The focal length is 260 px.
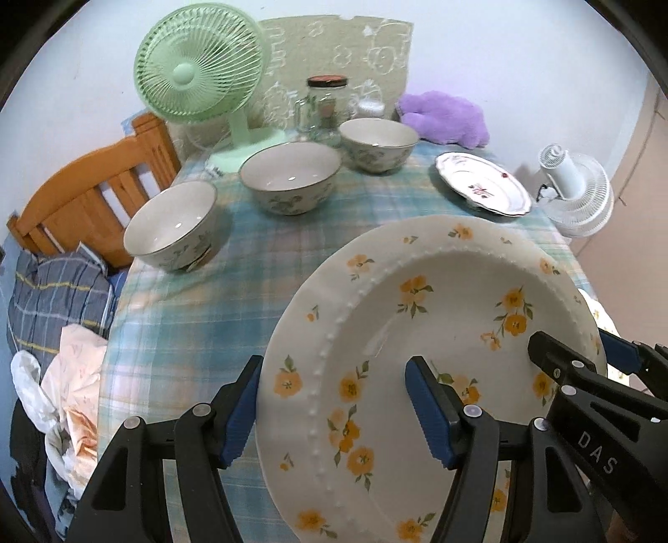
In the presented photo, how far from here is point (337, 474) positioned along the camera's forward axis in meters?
0.087

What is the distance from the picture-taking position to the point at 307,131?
404 mm

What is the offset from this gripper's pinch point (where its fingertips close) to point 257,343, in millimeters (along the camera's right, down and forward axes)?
(-73, 14, 96)

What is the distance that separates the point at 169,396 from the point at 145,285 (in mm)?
151

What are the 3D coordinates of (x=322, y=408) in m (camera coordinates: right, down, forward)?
(-0.006, 0.047, 0.095)

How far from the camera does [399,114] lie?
456 mm

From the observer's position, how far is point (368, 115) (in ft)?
1.375

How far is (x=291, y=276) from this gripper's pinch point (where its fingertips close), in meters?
0.154

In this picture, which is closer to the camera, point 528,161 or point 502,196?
point 502,196

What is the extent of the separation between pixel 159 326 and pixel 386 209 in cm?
31.8

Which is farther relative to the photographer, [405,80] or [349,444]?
[405,80]

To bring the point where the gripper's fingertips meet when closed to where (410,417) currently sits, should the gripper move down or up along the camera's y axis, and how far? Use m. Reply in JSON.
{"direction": "down", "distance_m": 0.028}

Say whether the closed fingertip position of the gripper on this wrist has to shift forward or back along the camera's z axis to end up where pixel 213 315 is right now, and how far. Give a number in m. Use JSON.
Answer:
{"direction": "forward", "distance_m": 0.111}

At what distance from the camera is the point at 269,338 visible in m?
0.230

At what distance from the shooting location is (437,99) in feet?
1.328

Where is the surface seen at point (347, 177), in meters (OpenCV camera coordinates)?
(0.017, -0.176, 0.373)

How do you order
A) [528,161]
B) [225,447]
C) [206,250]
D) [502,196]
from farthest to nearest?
[528,161] > [502,196] > [206,250] > [225,447]

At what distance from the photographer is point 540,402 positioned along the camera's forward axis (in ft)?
0.342

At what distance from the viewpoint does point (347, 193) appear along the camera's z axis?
348mm

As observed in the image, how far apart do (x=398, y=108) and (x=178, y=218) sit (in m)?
0.482

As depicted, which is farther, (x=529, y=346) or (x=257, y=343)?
(x=257, y=343)

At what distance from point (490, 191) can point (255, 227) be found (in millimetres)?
385

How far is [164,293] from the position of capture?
0.255 metres

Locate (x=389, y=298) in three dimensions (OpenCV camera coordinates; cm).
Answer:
(2.4, 0.4, 11.8)

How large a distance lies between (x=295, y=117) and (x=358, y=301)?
0.422 meters

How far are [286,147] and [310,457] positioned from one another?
0.350m

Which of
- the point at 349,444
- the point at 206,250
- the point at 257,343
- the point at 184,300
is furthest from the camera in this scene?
the point at 206,250
